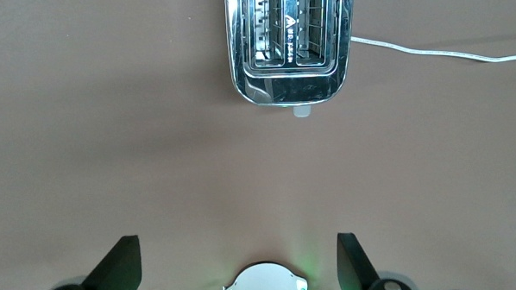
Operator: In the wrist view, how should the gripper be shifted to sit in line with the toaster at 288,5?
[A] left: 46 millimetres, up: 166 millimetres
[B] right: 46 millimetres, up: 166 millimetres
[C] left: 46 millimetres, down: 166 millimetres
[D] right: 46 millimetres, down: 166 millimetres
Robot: [B] right: 46 millimetres, up: 166 millimetres
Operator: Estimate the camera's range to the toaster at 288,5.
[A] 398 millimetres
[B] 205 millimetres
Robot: [A] 398 millimetres
